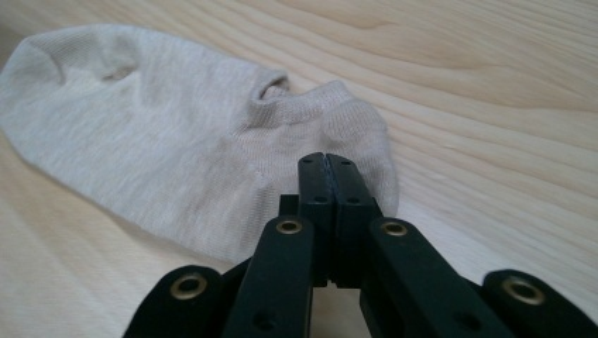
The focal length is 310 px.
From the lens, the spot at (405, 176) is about 11.7 cm away.
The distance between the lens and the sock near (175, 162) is 10.2 cm.
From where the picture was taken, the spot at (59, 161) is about 11.0 cm away.
